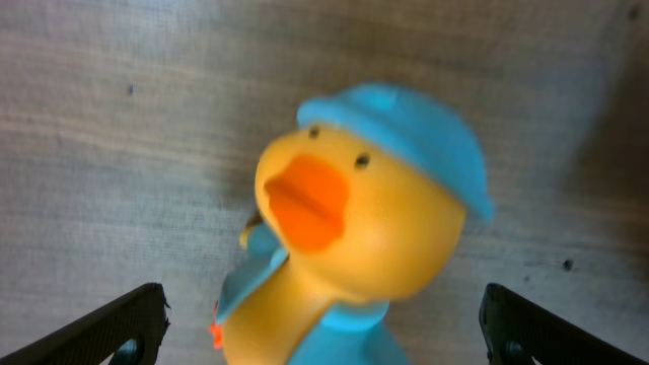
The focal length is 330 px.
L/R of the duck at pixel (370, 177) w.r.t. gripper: right
